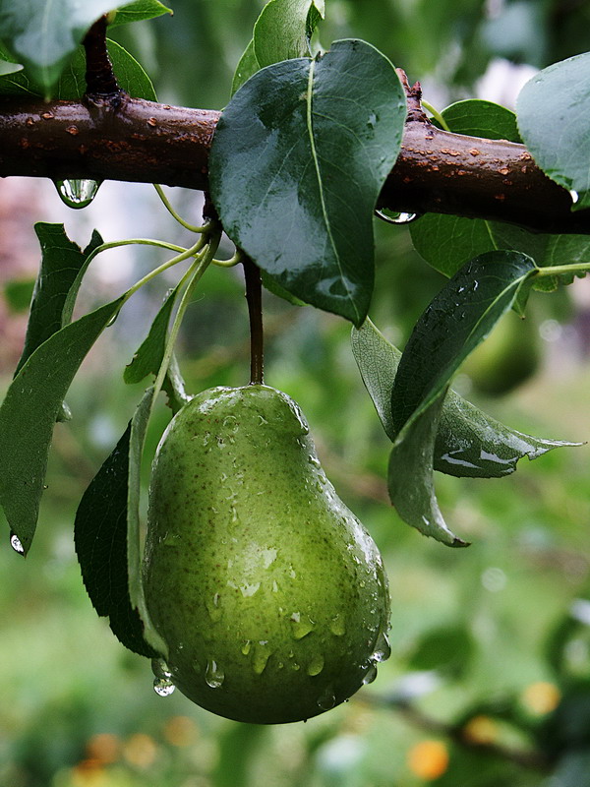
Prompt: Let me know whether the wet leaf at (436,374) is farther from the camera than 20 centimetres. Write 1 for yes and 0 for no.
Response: 1

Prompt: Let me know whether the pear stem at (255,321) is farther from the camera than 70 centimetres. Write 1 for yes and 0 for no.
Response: 0

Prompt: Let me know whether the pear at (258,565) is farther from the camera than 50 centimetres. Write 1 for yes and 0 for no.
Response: 0

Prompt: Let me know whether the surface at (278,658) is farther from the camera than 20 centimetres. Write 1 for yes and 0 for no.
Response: 1

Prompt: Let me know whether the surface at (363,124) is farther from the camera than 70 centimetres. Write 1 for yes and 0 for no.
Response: 0

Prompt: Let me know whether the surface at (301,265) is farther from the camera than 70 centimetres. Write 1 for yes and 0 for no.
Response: 0

